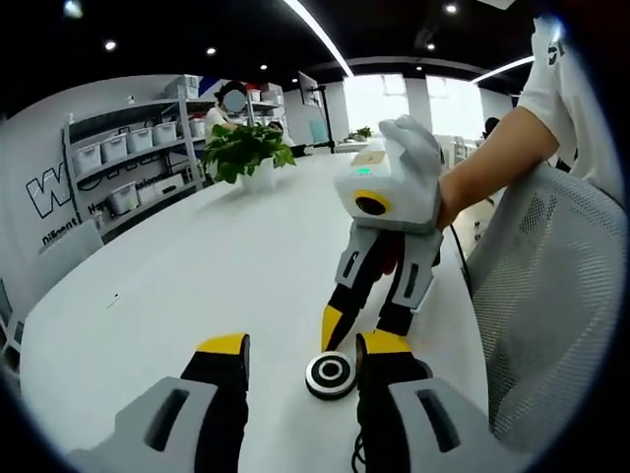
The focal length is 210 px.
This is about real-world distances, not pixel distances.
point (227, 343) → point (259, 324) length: 14.2cm.
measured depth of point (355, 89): 442.8cm.
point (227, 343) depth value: 8.8cm.
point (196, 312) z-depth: 24.3cm.
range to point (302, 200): 60.8cm.
